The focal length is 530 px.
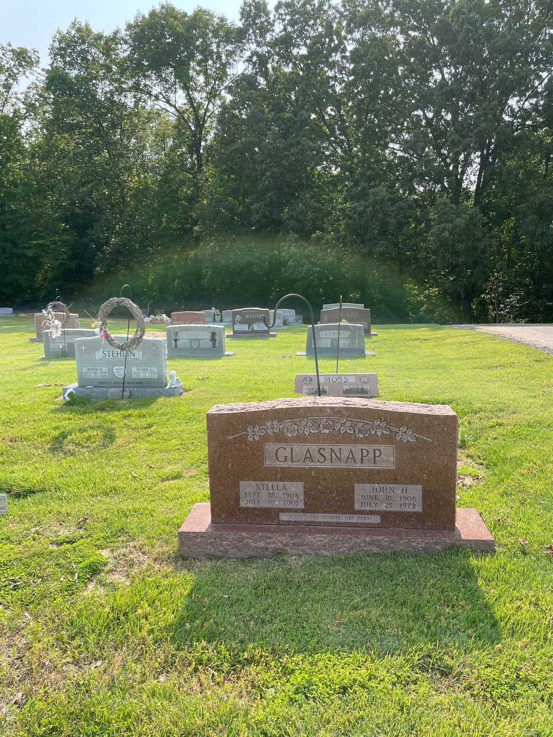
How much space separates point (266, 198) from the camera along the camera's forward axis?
2875 cm

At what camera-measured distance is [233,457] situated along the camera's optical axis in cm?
354

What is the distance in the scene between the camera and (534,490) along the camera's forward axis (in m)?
4.28

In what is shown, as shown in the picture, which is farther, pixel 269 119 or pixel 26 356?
pixel 269 119

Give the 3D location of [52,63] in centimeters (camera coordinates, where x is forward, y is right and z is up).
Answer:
(3481, -1461, 1997)

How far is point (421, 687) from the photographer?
2.33 m

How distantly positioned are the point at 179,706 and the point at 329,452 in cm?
168

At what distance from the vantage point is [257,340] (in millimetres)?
16797

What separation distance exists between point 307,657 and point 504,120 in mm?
27343

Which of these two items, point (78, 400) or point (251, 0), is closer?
point (78, 400)

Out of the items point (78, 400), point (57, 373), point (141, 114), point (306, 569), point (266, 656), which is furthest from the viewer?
point (141, 114)

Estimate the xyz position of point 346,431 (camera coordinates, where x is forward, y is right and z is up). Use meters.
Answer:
(3.43, 0.45, -0.41)

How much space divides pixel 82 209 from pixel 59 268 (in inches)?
165

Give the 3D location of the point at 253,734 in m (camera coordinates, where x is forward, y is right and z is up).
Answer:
(2.13, -0.09, -1.47)

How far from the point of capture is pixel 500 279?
29.2m

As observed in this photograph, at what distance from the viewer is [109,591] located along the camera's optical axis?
3107 mm

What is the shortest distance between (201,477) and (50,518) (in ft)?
4.27

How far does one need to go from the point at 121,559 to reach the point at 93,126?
3793 centimetres

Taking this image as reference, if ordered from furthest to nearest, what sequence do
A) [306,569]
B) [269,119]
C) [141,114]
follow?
1. [141,114]
2. [269,119]
3. [306,569]

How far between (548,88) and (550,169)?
3.68 meters

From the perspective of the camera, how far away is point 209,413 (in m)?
3.52

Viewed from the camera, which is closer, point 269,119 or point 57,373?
point 57,373

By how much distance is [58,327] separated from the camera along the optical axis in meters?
13.2
